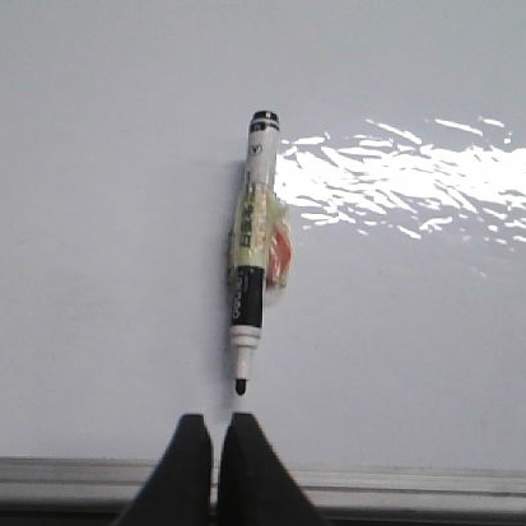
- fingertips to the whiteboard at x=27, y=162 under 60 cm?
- yes
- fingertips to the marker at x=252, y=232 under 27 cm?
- yes
